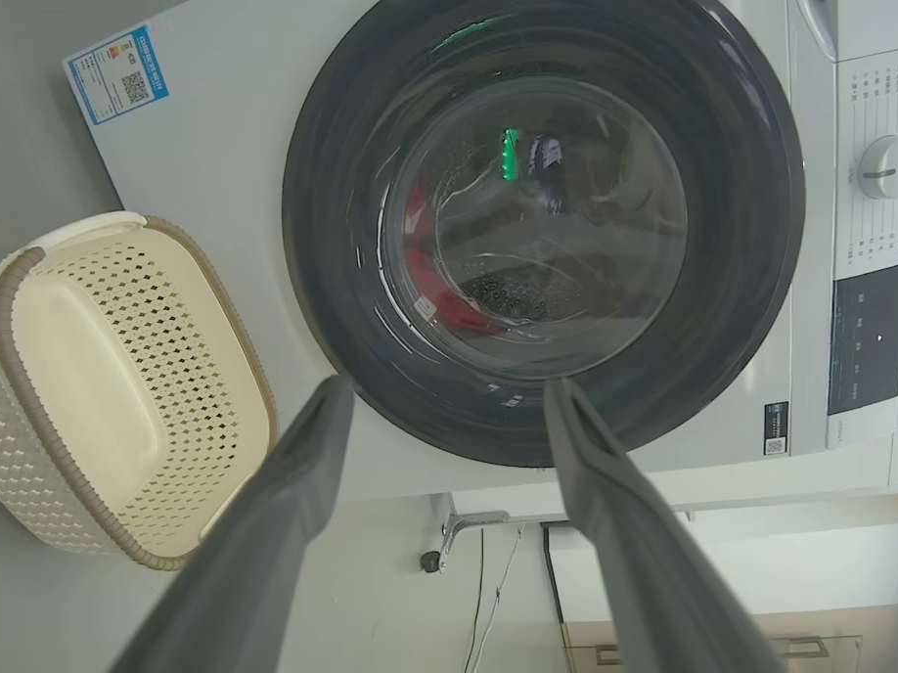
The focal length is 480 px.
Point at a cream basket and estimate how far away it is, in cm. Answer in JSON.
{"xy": [88, 368], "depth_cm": 49.9}
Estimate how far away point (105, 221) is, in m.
0.361
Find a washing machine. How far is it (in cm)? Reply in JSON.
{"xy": [518, 175], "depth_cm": 49.4}
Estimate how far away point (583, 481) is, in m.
0.080
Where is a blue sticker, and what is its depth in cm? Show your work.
Location: (118, 77)
Opposite edges: (106, 42), (134, 108)
Span in the image = √((134 - 106)² + (108 - 42)²) = 72 px
Physical span ≈ 6.3 cm
Depth = focal length × physical span / span in the image = 480 × 6.3 / 72 = 42.0 cm
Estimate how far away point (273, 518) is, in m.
0.075
